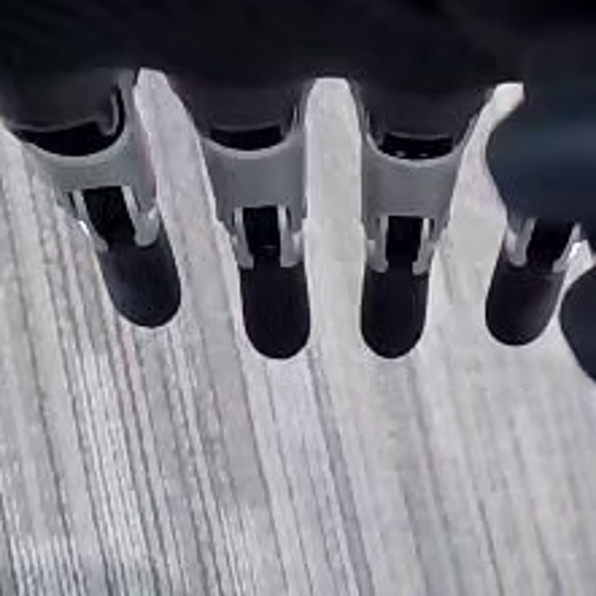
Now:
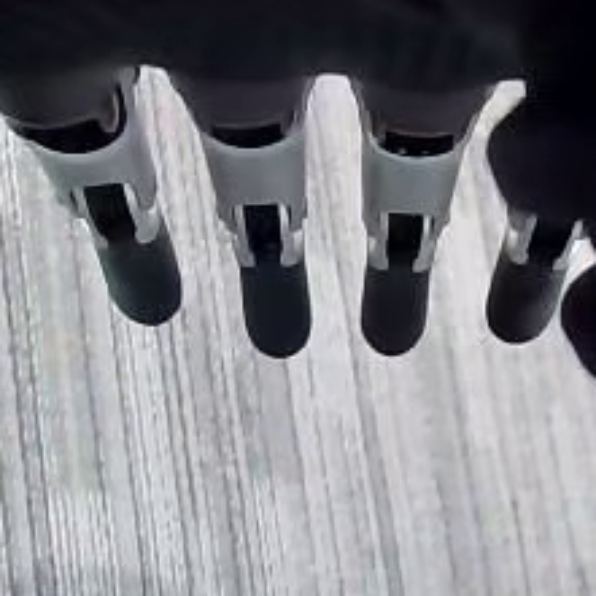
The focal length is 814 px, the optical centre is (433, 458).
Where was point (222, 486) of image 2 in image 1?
[188, 519]
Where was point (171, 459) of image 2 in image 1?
[135, 496]
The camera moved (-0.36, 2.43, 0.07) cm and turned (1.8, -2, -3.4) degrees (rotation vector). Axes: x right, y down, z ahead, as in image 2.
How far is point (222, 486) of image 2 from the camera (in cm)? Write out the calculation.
Match in image 1: (188, 519)
Lens distortion: small
With the camera's turn undone = (188, 519) rotated by (-1.8, 2, 3.4) degrees = (214, 530)
Parallax in y = 530 - 486 = 44 px
Pixels from centre = 530 - 458 = 72 px
Depth = (focal length * move down - pixels from centre * move ahead) / parallax = (814 * 2.43 - 72 * 0.07) / 44 = (1978.02 - 5.04) / 44 = 1972.98 / 44 = 44.8 cm
